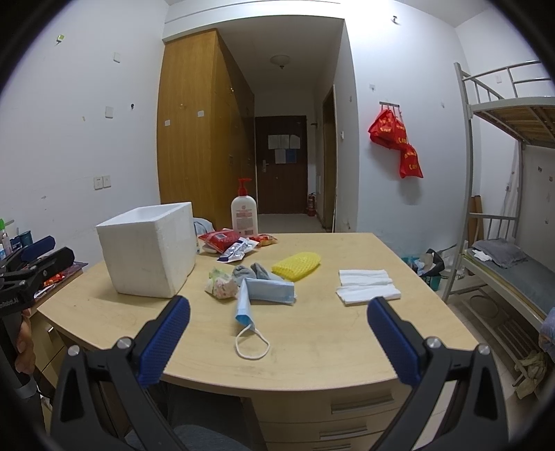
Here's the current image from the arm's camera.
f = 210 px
- What's the distance to point [418, 132] from the camera position? No need to be exact.
- approx. 144 centimetres
- I want the one farther from the camera, point [205, 102] or point [243, 137].
- point [243, 137]
- Point [327, 413] vs point [238, 254]: is the first one farther from the camera? Return a boolean.
- false
- For this photo, is point [364, 129] or point [260, 53] closer to the camera?
- point [364, 129]
- Q: distance between point [243, 137] and point [418, 132]? No need to be exact.
- approx. 245 centimetres
- How far does point [205, 102] sit from point [238, 254]? No need to be exact.
- approx. 171 centimetres
